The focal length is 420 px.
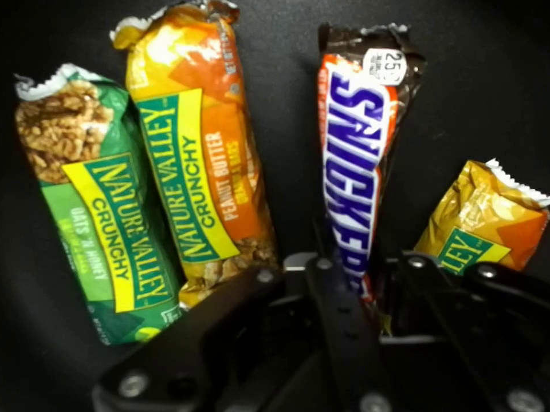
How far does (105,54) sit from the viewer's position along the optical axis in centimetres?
15.8

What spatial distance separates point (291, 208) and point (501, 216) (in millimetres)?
87

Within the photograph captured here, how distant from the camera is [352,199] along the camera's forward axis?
136mm

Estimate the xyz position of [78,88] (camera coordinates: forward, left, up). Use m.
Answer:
(0.151, 0.072, 0.043)

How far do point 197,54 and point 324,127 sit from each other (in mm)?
52

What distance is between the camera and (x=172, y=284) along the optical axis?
0.180m

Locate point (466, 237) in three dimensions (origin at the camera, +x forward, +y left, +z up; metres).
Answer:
(0.173, -0.079, -0.013)

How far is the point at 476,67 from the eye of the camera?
0.170 metres

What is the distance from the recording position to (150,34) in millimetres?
144

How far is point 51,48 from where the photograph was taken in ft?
0.500

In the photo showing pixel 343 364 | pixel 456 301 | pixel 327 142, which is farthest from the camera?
pixel 327 142

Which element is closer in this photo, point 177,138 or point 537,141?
point 177,138

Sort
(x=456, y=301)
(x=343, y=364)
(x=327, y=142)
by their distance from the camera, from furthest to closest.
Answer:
1. (x=327, y=142)
2. (x=456, y=301)
3. (x=343, y=364)

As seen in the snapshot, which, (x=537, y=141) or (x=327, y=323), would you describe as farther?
(x=537, y=141)

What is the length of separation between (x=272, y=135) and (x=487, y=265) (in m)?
0.096

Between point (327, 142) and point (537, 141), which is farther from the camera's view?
point (537, 141)

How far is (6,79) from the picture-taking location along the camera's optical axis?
5.85 inches

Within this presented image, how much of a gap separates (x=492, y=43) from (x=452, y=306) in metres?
0.120

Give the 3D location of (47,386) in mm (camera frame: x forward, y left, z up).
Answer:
(182, 99, -79)

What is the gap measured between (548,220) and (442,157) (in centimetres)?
5.0

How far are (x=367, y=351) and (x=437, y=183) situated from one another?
0.412ft

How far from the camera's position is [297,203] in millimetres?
190

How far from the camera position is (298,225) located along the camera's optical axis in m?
0.193
